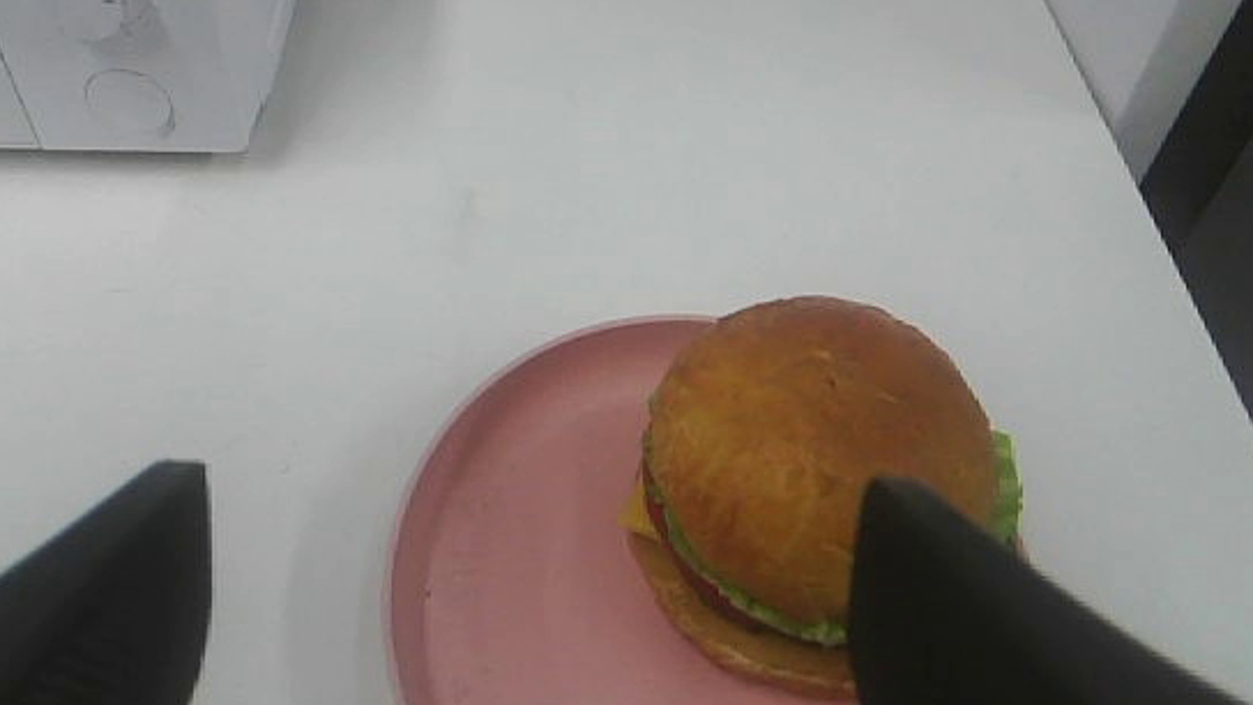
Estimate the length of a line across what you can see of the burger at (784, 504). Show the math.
Real span ≈ 11.9 cm
Edge pixels: (666, 616), (943, 355)
Apparent span = √((943 − 666)² + (616 − 355)²) = 381 px
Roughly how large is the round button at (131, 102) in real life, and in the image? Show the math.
Real span ≈ 3.4 cm
Edge pixels: (86, 102), (169, 102)
Apparent span = 169 − 86 = 83 px
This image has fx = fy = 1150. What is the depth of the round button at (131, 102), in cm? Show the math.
Distance from the camera = focal length × real span / apparent span = 1150 × 3.4 / 83 = 47.1 cm
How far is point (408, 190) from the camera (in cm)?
51.0
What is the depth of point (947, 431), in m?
0.321
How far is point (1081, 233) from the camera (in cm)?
49.4
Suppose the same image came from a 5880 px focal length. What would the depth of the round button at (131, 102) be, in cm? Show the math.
Distance from the camera = focal length × real span / apparent span = 5880 × 3.4 / 83 = 240.9 cm
